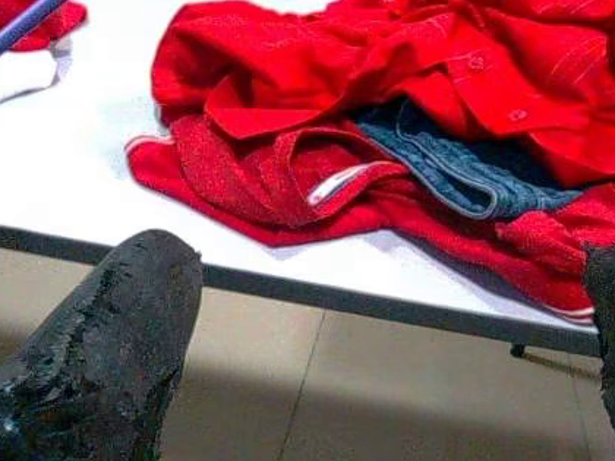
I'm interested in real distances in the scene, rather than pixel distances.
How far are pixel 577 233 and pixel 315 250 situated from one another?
0.423 ft

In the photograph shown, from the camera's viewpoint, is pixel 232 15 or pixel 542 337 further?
pixel 232 15

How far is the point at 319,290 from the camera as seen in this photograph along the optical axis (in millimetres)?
286

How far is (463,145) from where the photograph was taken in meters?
0.337

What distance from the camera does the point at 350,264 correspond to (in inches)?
11.80

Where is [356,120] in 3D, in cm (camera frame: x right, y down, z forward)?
(3.0, -6.7, 35.9)

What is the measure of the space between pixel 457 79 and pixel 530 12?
0.065 m

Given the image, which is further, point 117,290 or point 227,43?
point 227,43

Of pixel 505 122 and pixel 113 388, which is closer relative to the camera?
pixel 113 388

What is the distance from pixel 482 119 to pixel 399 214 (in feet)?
0.227

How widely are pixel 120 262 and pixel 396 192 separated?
0.252m

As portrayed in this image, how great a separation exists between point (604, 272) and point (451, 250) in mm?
206

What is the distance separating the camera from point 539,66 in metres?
0.319

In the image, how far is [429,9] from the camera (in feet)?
1.242

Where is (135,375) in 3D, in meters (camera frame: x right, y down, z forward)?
(-0.021, 0.017, 0.074)

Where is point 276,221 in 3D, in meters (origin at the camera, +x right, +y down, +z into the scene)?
(-0.016, -0.005, 0.306)

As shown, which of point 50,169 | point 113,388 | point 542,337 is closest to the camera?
point 113,388

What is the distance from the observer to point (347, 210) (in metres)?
0.319

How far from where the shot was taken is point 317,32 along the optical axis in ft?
1.218

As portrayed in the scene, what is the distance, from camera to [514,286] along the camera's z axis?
0.294 m

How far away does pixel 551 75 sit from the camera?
31.3cm

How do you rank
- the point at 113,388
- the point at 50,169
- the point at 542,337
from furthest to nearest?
1. the point at 50,169
2. the point at 542,337
3. the point at 113,388

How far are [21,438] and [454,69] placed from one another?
0.318 meters
